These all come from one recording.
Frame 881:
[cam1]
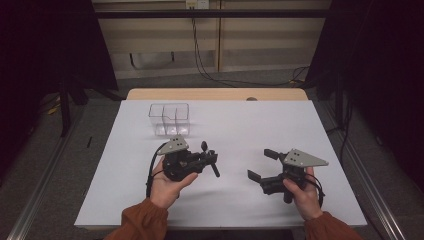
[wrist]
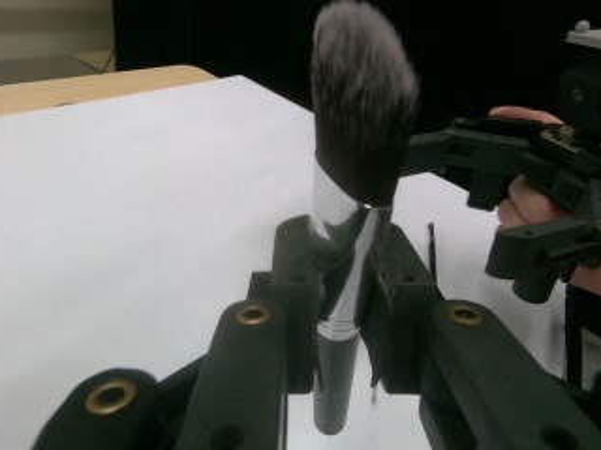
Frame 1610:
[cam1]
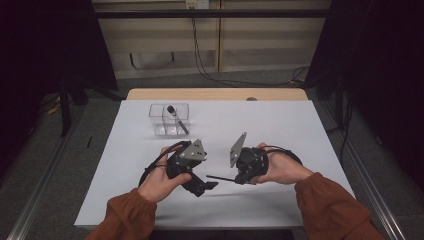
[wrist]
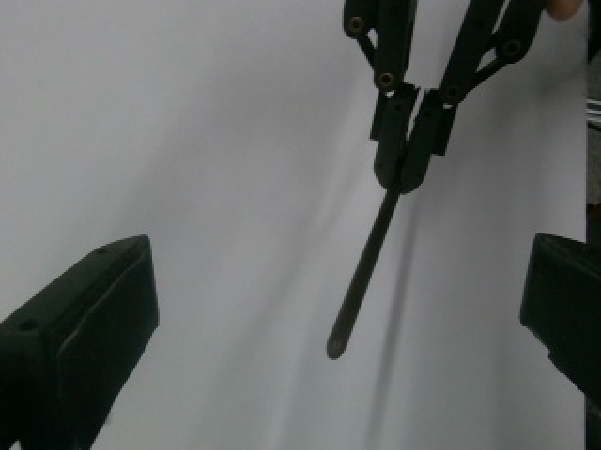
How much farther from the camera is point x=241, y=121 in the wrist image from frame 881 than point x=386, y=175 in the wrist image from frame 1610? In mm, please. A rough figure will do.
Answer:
310
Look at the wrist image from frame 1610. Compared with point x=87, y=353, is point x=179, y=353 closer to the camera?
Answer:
no
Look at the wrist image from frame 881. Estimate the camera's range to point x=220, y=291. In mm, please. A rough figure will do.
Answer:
273
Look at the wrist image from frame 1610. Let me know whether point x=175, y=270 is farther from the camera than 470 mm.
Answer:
no
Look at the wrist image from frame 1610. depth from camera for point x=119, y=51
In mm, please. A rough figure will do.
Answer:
322
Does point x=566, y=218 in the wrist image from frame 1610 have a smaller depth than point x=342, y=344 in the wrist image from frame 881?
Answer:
no
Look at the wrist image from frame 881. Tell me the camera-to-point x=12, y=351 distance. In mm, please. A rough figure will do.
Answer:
203
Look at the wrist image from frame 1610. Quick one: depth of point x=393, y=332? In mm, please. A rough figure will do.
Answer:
202
